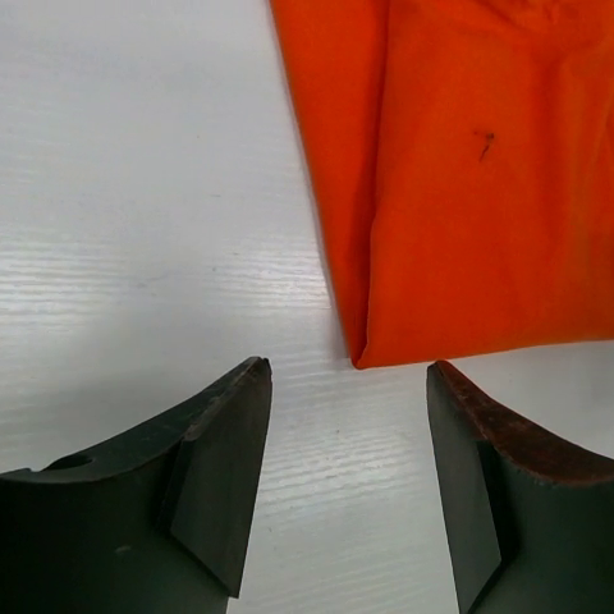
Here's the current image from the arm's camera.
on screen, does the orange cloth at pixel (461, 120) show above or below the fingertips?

The orange cloth at pixel (461, 120) appears above the fingertips in the image.

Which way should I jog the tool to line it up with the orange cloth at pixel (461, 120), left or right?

For the orange cloth at pixel (461, 120), it's right.

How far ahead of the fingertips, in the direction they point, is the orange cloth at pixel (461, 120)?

151 mm more.

